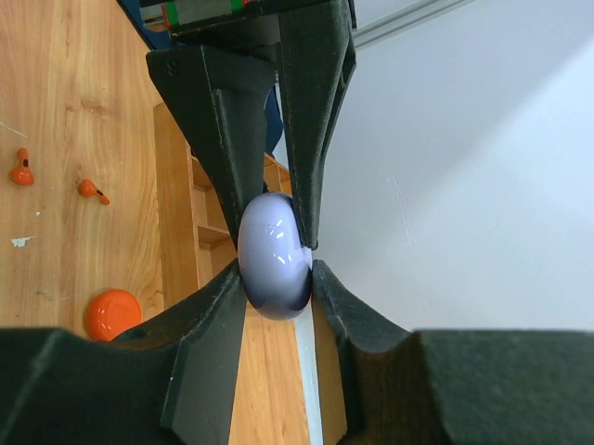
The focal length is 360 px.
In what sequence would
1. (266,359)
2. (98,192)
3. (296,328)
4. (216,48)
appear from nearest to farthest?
1. (216,48)
2. (98,192)
3. (266,359)
4. (296,328)

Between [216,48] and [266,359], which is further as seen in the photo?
[266,359]

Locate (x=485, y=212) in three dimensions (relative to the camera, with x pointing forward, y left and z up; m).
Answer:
(0.601, -0.321, 0.012)

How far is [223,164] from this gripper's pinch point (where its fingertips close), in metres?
0.048

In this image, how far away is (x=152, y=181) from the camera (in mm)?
427

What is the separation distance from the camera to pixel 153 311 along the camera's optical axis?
37.6 centimetres

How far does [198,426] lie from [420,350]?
6.1 centimetres

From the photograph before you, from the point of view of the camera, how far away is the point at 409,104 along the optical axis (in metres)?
0.702

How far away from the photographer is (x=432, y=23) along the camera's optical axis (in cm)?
71.8

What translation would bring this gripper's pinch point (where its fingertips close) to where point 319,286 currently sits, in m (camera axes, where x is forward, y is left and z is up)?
(-0.037, -0.014, -0.001)

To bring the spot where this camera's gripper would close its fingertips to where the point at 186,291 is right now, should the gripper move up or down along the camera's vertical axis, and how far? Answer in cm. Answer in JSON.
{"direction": "down", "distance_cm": 5.7}

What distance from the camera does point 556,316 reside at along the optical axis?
1.735 feet

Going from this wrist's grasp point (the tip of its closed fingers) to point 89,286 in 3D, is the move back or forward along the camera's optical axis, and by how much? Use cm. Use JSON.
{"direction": "forward", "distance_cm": 16.8}

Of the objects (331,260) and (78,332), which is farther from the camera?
(331,260)

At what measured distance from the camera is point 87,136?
357mm

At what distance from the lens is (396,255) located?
649 mm

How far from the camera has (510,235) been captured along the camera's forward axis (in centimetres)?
57.8

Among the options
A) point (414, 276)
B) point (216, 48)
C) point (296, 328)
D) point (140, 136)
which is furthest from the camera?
point (296, 328)

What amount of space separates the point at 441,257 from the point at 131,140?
508mm

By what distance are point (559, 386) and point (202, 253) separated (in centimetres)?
46.4

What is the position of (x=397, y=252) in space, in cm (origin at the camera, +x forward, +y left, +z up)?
(65.0, -18.6, -5.9)

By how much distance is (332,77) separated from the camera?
0.116 m

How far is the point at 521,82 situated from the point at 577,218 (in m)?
0.251

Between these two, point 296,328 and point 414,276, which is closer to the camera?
point 414,276

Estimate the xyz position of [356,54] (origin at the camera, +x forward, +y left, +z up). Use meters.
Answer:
(0.781, -0.136, 0.361)

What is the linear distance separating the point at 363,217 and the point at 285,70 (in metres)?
0.592

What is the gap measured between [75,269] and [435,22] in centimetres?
76.1
